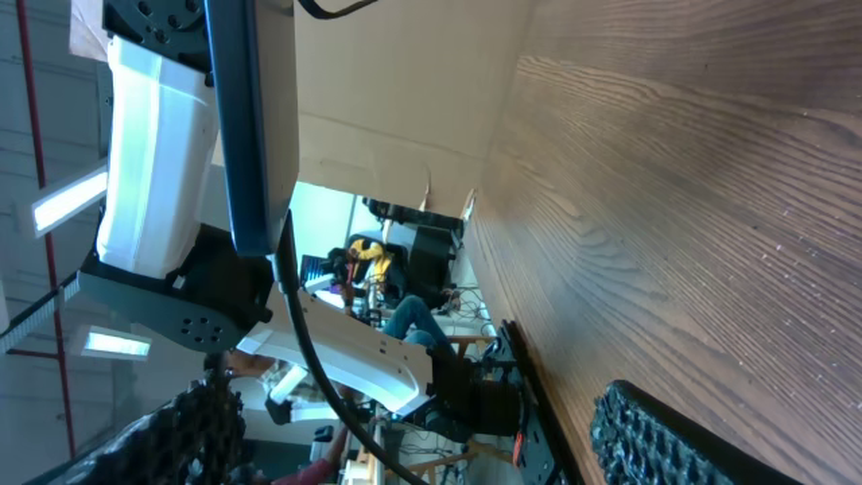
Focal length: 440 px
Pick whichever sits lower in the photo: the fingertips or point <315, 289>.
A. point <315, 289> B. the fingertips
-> B
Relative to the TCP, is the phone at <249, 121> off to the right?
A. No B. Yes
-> A
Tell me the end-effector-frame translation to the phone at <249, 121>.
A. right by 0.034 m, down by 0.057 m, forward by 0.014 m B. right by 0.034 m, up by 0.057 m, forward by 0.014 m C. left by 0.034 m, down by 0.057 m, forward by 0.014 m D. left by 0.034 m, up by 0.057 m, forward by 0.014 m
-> D
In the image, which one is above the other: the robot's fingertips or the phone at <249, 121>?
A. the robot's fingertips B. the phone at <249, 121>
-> B
